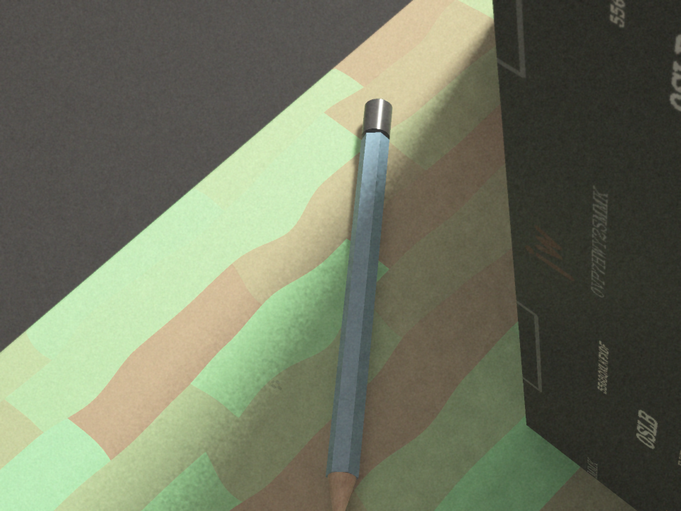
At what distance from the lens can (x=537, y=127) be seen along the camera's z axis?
18.8cm

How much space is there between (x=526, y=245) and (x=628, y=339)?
0.024 m

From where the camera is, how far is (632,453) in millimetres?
255

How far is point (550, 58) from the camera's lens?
0.172 m

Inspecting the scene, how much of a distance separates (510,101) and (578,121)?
14 millimetres

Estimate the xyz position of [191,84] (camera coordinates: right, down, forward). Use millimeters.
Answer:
(-158, -181, 1316)

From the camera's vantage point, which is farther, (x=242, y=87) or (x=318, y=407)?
(x=242, y=87)

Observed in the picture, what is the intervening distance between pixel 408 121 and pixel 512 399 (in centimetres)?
9.0

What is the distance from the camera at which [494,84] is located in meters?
0.349

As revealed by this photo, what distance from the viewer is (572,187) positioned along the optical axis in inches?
7.62

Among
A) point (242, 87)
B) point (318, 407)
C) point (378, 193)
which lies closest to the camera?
point (318, 407)

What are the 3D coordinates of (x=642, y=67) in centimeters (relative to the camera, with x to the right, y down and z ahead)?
(3.8, -2.4, 15.8)

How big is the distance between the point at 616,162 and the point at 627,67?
0.022 metres

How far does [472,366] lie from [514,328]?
15 millimetres

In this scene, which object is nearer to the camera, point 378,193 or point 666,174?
point 666,174

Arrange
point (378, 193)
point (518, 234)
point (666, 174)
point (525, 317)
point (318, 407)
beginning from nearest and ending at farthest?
point (666, 174), point (518, 234), point (525, 317), point (318, 407), point (378, 193)

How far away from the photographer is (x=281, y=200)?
339 millimetres

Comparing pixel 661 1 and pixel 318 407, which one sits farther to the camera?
pixel 318 407

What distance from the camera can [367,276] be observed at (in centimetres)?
31.4

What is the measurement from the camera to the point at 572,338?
23.5cm

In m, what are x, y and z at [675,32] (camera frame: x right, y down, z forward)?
(0.040, -0.026, 0.148)

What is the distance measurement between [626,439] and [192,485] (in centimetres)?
10.6

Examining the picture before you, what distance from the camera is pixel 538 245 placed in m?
0.218
